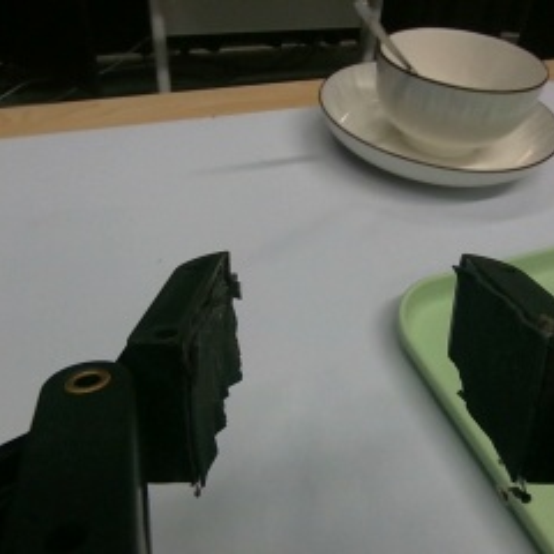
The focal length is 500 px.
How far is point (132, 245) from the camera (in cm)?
28.6
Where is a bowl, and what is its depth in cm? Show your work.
Location: (455, 105)
Opposite edges: (377, 92), (538, 92)
Apparent size = 538 - 377 = 161 px
Actual size ≈ 10.2 cm
Distance from the camera = focal length * actual size / apparent size = 500 * 10.2 / 161 = 31.7 cm
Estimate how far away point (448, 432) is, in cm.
21.5
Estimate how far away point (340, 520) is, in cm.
18.5
